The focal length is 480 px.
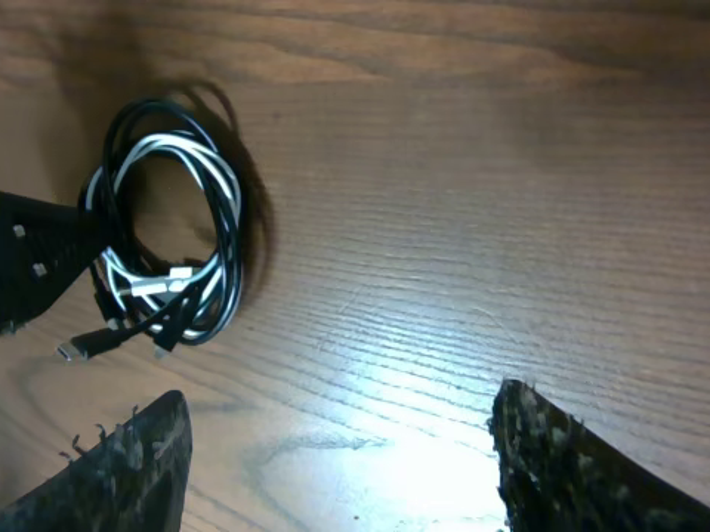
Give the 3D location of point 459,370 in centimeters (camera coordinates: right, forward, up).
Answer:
(4.9, 22.8, -4.9)

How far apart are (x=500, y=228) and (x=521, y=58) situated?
0.072 meters

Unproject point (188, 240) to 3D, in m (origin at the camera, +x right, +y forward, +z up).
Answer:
(-0.097, 0.276, 0.015)

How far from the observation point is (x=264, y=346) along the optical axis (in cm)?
26.6

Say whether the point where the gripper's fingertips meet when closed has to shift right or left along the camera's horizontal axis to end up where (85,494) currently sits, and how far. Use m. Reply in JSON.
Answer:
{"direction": "left", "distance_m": 0.029}

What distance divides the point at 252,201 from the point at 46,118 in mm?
170

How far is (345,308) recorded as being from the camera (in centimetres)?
24.5

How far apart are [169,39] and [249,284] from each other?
0.482 ft

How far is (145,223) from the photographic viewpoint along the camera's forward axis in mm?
286

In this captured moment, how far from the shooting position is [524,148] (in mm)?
208

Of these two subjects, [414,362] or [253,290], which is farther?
[253,290]

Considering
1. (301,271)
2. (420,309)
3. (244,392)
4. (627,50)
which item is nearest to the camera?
(627,50)

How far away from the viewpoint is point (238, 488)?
28.4 centimetres

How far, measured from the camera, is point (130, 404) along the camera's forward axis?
12.15 inches

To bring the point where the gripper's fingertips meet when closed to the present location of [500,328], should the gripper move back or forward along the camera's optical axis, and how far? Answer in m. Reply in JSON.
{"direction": "forward", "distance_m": 0.125}

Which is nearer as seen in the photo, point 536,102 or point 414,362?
point 536,102

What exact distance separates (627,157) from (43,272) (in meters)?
0.262

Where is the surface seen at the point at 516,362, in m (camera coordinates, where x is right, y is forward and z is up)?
(0.072, 0.219, -0.043)

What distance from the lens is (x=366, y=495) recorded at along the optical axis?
25.3 centimetres

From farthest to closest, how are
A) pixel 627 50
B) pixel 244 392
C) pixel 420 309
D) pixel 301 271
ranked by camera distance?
pixel 244 392, pixel 301 271, pixel 420 309, pixel 627 50

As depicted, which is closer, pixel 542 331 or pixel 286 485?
pixel 542 331

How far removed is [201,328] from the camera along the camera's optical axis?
0.870ft

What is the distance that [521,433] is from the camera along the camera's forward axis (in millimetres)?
85

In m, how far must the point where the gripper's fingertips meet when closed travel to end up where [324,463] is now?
0.181

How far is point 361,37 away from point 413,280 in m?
0.118

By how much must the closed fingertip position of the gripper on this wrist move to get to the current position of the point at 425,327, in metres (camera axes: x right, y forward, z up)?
(0.038, 0.137, 0.005)

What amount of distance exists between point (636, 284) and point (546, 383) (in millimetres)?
56
